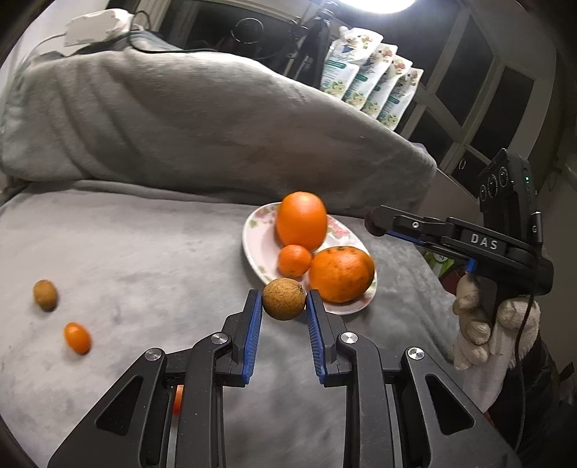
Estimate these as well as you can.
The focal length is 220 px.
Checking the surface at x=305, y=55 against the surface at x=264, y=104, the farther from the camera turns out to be the surface at x=305, y=55.
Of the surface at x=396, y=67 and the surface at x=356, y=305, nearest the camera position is the surface at x=356, y=305.
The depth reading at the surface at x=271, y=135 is 26 cm.
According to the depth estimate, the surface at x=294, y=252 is 24 cm from the camera.
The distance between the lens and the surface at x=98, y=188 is 23 cm.
